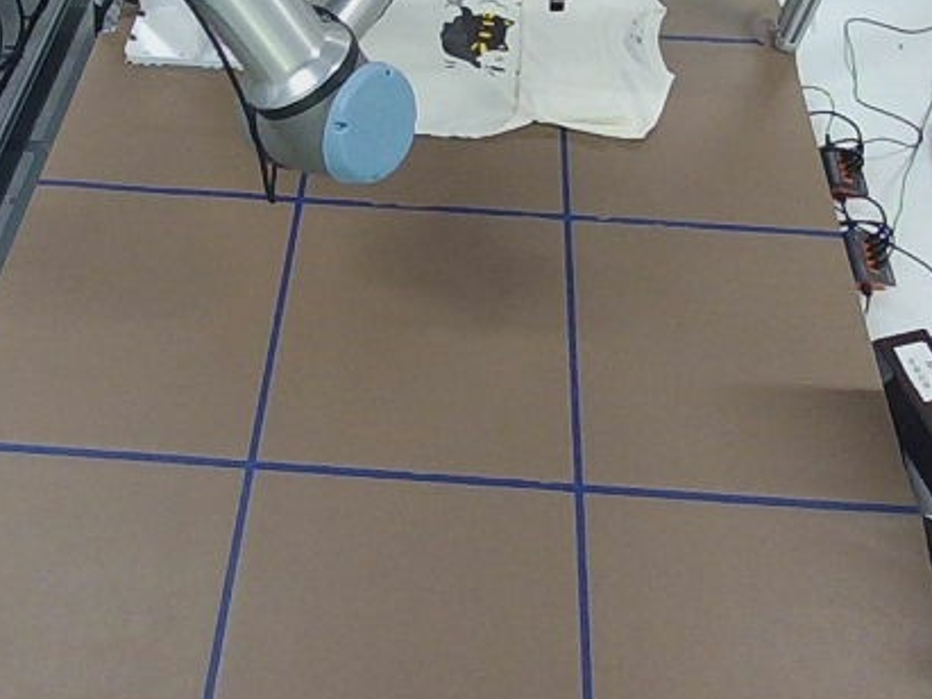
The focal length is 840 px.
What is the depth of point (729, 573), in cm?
95.1
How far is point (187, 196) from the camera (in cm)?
125.9
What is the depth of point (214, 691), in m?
0.887
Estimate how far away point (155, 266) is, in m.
1.186
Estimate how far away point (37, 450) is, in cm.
103.4
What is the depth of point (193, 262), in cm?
119.0
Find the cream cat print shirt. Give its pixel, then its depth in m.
(479, 41), 1.452 m
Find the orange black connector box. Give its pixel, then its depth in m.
(846, 173), 1.377 m
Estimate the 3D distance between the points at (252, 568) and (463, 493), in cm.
25.7
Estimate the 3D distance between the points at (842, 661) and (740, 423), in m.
0.274
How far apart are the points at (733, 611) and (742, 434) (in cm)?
21.2
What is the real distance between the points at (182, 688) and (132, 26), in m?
1.043
